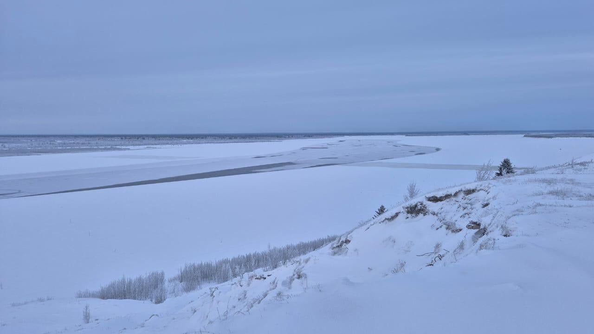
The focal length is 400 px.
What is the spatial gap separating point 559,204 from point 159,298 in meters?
6.39

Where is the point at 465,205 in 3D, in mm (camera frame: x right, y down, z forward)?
(2817, 639, 6703)

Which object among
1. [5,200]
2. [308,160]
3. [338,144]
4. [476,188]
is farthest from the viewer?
[338,144]

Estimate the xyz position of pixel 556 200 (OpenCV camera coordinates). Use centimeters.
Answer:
(374, 48, 579)

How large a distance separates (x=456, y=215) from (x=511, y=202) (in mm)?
821

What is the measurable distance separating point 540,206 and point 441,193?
203 cm

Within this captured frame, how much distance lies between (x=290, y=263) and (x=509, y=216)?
3.41 metres

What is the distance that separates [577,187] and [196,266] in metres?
7.18

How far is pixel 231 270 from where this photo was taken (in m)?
8.08

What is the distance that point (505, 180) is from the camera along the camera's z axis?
7.77 meters

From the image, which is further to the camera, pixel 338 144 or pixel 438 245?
pixel 338 144

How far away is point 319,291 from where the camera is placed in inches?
172

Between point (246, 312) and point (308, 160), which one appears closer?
point (246, 312)

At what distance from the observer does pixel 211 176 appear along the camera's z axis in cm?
2464

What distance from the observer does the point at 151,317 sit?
562 centimetres

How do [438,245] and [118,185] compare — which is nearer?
[438,245]

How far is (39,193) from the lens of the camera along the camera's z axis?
721 inches

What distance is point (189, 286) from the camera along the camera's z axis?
24.4 ft

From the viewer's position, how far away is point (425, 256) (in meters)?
5.71

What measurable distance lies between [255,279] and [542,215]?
13.2 ft

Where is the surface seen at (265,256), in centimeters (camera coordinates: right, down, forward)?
(-69, 199, 890)

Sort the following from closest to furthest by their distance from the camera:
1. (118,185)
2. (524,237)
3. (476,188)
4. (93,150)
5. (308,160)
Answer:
(524,237) → (476,188) → (118,185) → (308,160) → (93,150)

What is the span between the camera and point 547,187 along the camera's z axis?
671 centimetres
